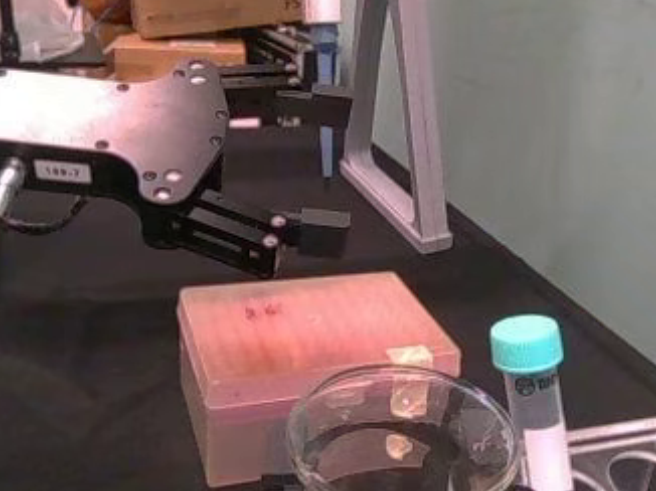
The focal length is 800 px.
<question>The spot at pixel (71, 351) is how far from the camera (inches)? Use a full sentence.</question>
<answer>The z-distance from the camera to the spot at pixel (71, 351) is 16.9 in.</answer>
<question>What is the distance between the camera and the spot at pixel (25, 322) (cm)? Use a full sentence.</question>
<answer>In camera coordinates, the spot at pixel (25, 322) has a depth of 44.9 cm.</answer>
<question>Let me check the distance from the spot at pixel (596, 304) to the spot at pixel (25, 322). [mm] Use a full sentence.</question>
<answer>In the real scene, the spot at pixel (596, 304) and the spot at pixel (25, 322) are separated by 810 mm, point to point.</answer>
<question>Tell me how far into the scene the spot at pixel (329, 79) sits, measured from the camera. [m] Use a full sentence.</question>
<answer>The spot at pixel (329, 79) lies at roughly 0.487 m from the camera.</answer>
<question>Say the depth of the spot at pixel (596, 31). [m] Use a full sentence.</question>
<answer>From the lens, the spot at pixel (596, 31) is about 0.992 m away.</answer>
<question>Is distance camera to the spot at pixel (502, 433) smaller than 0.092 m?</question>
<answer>nope</answer>
